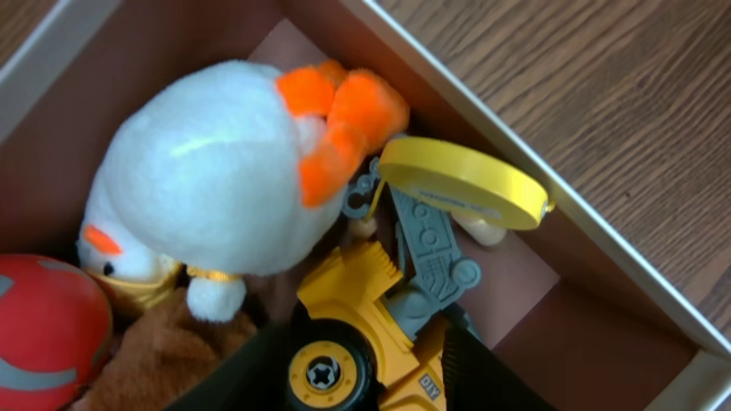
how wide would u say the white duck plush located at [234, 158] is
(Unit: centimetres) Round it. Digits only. 7
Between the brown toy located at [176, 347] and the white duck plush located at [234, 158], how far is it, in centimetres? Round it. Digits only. 7
